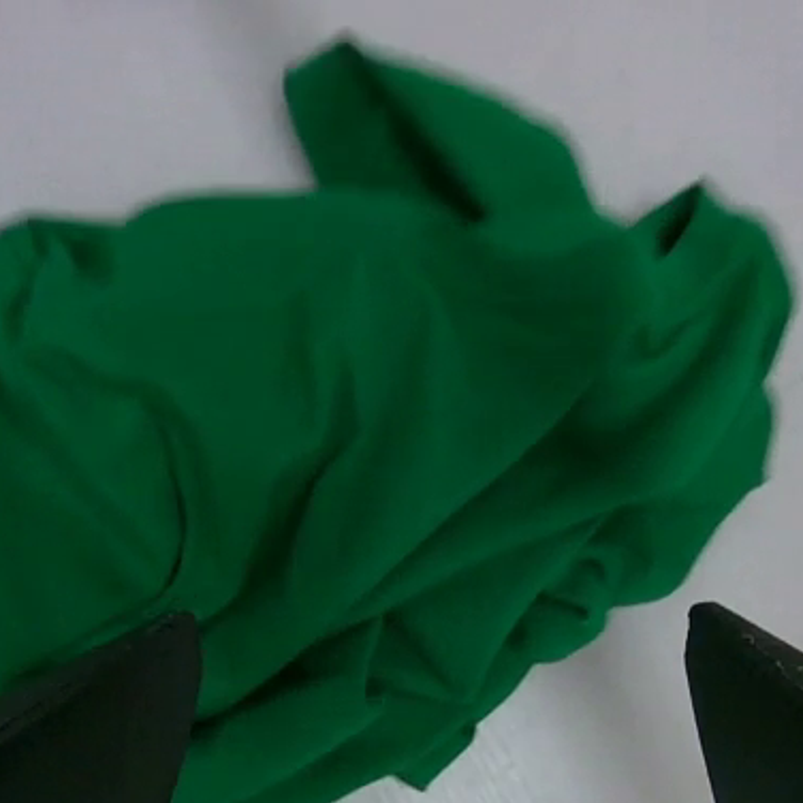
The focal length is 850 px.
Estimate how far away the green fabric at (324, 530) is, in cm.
29.0
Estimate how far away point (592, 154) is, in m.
0.394
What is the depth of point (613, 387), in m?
0.292
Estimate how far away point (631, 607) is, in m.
0.353
